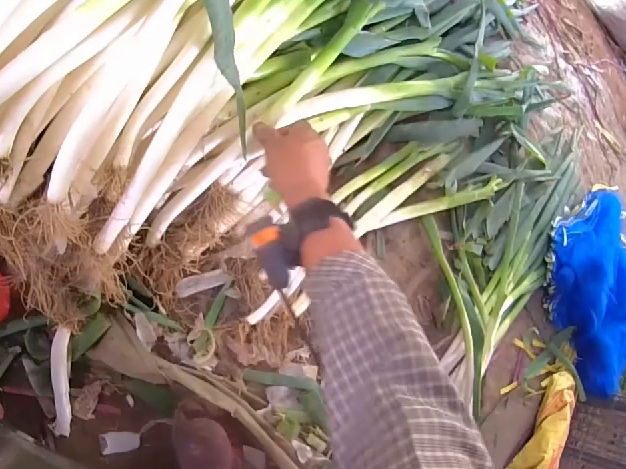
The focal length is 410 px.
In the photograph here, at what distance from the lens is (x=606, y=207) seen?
892 mm

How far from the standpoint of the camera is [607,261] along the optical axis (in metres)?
0.790

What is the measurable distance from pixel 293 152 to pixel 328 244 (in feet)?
0.414

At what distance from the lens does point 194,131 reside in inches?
17.51

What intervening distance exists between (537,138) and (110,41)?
91.0 centimetres

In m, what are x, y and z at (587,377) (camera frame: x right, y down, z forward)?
(0.704, 0.318, 0.813)

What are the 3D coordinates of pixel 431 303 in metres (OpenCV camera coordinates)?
(0.203, 0.112, 0.673)

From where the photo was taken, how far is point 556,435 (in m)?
0.672

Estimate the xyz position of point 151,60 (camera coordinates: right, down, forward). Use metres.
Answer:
(-0.141, -0.166, 0.334)

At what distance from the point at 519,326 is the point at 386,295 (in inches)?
24.33

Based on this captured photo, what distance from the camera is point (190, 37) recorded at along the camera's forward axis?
1.166 ft

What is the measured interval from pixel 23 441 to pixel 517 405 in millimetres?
892

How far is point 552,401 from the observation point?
2.438ft

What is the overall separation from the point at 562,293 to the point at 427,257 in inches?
14.67

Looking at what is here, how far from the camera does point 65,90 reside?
0.978ft

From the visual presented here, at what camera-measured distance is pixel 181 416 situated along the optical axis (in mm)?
497

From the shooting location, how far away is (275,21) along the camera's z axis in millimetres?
430
